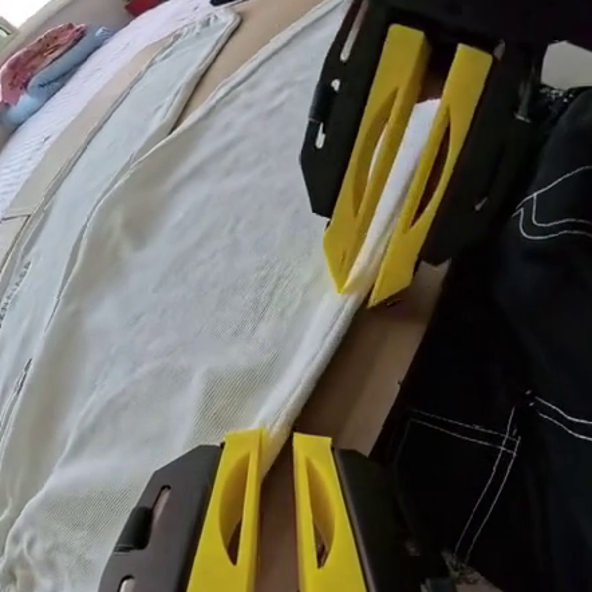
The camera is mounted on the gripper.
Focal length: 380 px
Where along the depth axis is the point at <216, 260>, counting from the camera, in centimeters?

34.0 cm

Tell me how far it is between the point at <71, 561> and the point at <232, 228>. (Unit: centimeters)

33.1 cm

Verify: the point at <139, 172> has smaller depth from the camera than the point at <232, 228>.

No

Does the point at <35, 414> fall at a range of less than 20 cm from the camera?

No

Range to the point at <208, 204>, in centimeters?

39.8 cm

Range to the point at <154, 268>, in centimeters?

38.6 cm

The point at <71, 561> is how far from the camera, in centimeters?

22.2 cm

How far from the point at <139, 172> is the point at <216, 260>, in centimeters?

25.1 cm

